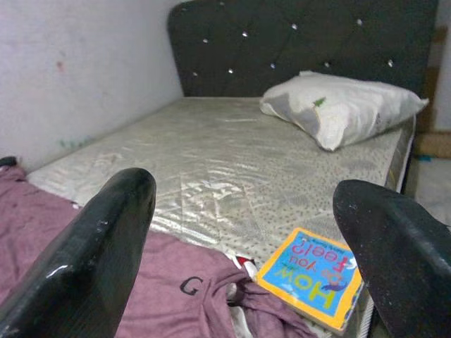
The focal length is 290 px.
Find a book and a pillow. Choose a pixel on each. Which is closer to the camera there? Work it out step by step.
Book: at (312, 272), depth ≈ 52.1 cm
Pillow: at (342, 112), depth ≈ 92.8 cm
Comparison: 52.1 < 92.8
Closer to the camera: book
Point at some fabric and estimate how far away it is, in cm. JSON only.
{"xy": [177, 299], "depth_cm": 50.8}
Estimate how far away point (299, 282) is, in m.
0.50
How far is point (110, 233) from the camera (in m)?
0.07
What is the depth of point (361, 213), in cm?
8.4
